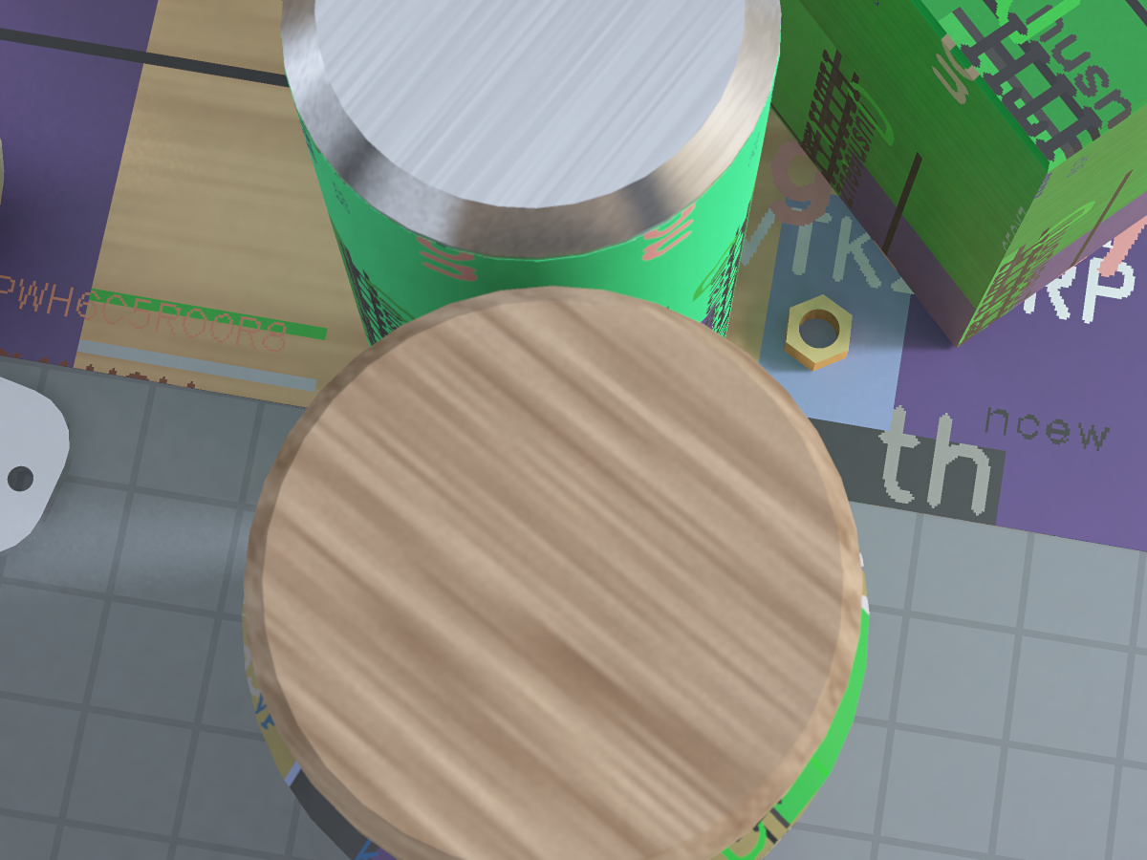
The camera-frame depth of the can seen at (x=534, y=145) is 26.3 cm.
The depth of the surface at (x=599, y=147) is 26.3 cm.
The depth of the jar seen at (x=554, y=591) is 23.7 cm.
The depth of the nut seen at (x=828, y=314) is 39.5 cm.
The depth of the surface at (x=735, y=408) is 24.1 cm.
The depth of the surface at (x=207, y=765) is 38.2 cm.
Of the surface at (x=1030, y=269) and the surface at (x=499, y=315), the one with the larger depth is the surface at (x=1030, y=269).
